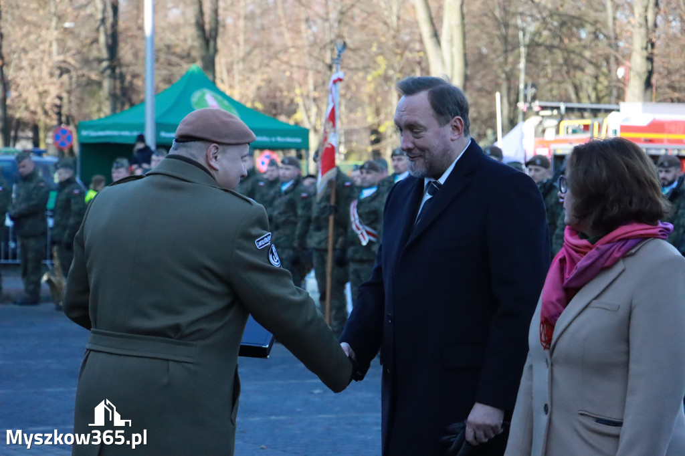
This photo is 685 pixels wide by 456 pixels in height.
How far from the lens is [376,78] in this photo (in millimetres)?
38656

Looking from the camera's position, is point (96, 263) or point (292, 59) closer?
point (96, 263)

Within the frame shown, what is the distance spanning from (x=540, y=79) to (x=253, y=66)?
16115mm

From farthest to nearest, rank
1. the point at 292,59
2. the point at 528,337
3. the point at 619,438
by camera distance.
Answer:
the point at 292,59 → the point at 528,337 → the point at 619,438

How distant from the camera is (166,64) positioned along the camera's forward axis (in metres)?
45.8

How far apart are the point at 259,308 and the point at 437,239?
74cm

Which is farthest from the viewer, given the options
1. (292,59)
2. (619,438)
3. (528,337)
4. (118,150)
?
(292,59)

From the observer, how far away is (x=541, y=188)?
1172cm

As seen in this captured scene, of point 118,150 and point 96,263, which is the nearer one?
point 96,263

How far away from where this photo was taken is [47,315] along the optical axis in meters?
13.1

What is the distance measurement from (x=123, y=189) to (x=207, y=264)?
0.43 meters

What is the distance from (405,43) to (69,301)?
35273 mm

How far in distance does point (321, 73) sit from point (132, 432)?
36063 millimetres

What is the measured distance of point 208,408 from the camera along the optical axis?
2934 mm

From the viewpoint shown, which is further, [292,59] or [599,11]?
[292,59]

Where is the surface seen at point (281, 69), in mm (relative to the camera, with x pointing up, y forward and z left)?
(7574, 43500, 2918)

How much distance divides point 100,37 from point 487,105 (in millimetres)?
19712

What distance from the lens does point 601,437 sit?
271cm

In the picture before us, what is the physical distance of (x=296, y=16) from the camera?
45031mm

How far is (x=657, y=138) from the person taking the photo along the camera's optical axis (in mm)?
17281

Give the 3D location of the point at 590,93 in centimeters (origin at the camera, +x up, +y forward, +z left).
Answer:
(541, 3659, -994)

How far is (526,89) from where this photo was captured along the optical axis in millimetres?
31047

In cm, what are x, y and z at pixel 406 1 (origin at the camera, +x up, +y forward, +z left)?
(999, 4012, -281)
